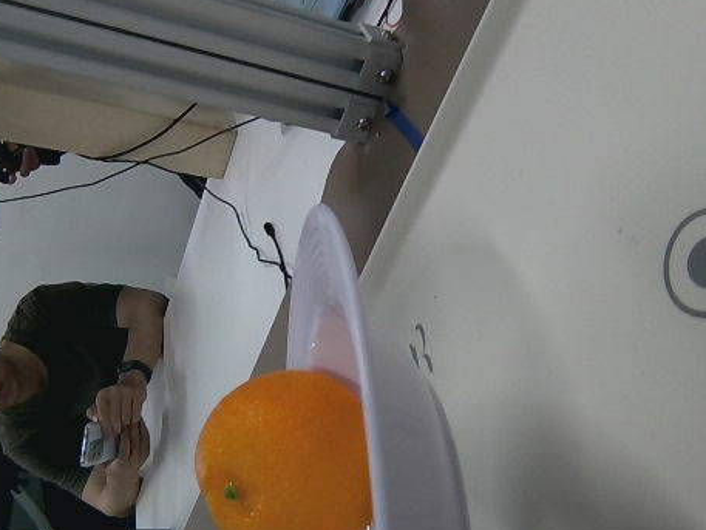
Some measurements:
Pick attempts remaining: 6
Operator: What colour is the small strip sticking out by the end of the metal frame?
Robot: Blue
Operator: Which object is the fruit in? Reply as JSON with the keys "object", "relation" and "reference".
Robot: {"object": "orange fruit", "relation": "in", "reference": "pale dish"}
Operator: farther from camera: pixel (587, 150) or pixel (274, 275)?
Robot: pixel (274, 275)
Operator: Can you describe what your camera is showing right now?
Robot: An orange fruit sits in a pale dish on a white surface, with a metal frame, some black cables and a person in a dark T-shirt holding a small device in the background.
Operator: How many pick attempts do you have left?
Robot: I have 6 pick attempts left.
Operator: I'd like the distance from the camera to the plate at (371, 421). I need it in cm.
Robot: 15.5cm
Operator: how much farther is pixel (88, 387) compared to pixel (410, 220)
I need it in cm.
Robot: 112.8cm
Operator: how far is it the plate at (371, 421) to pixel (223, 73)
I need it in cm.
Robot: 31.1cm
